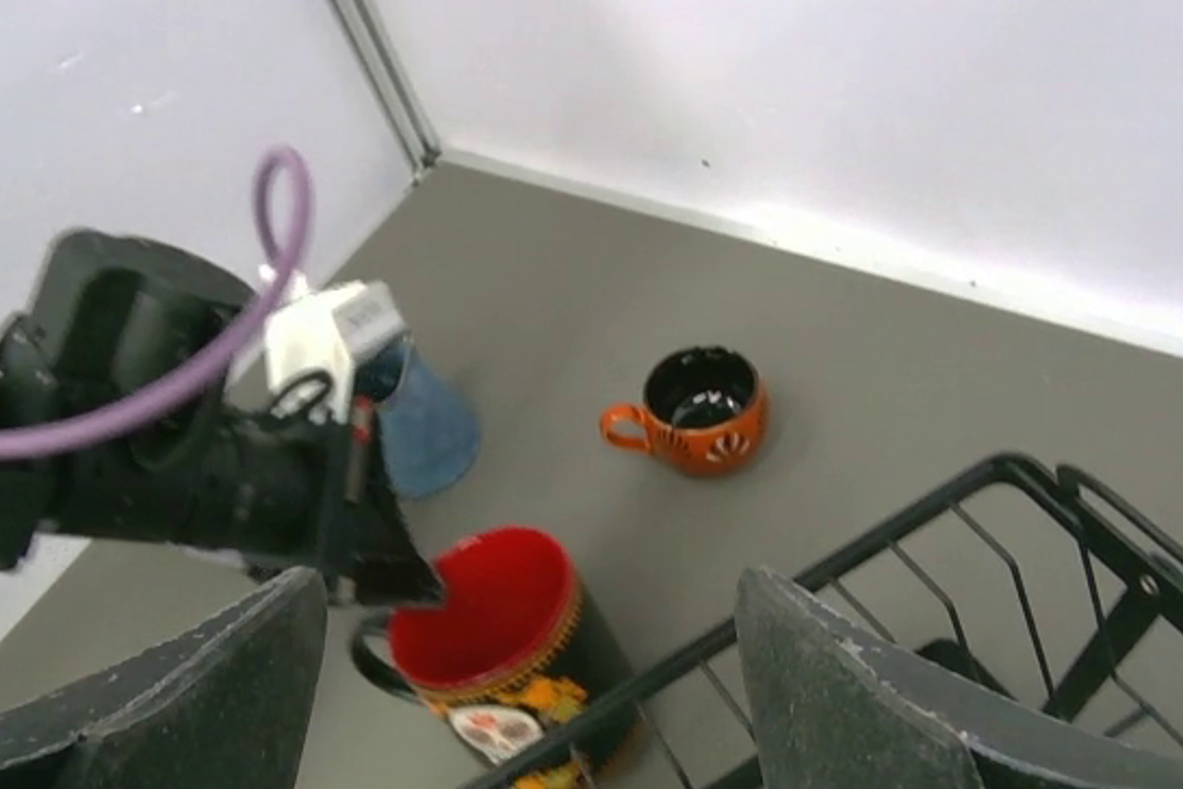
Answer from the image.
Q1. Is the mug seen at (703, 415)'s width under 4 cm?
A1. No

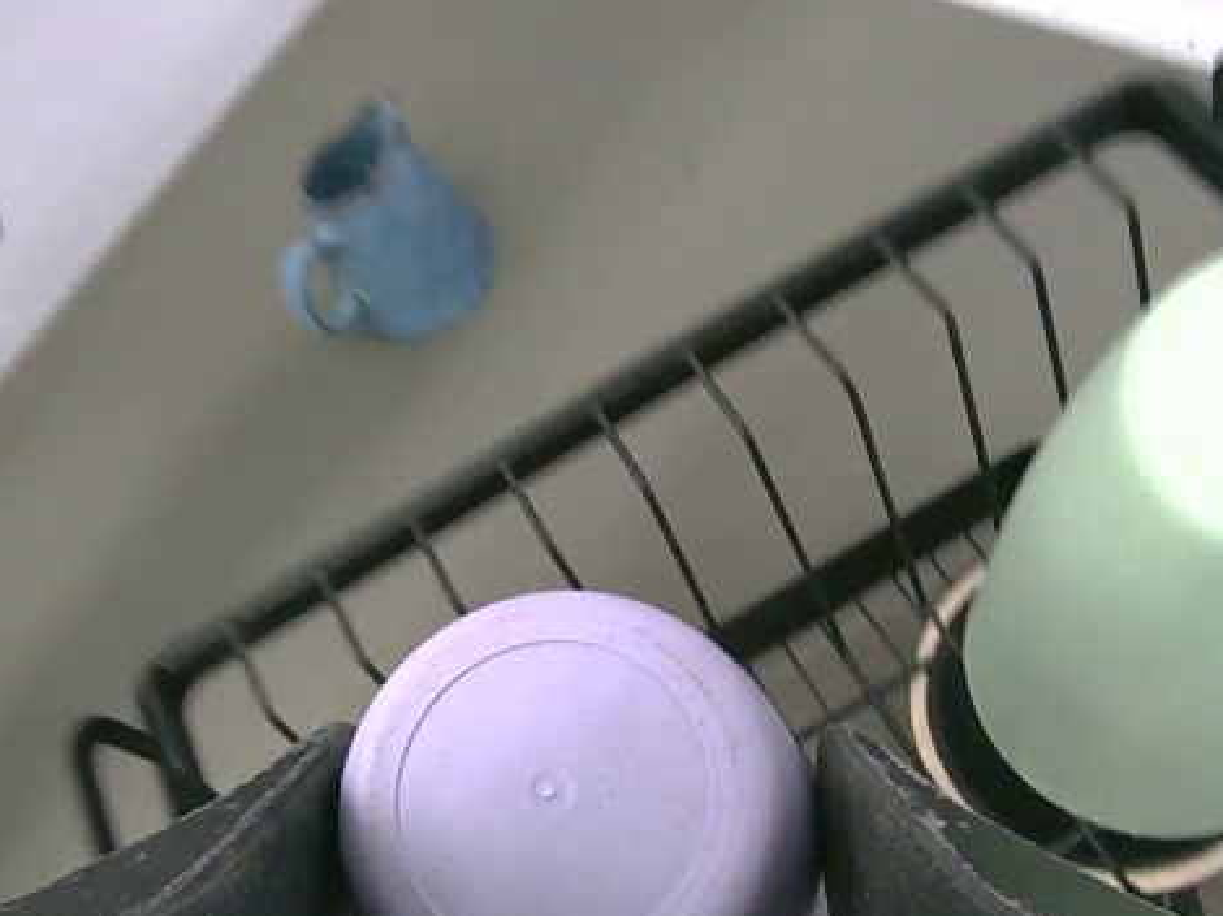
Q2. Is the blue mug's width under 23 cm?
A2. Yes

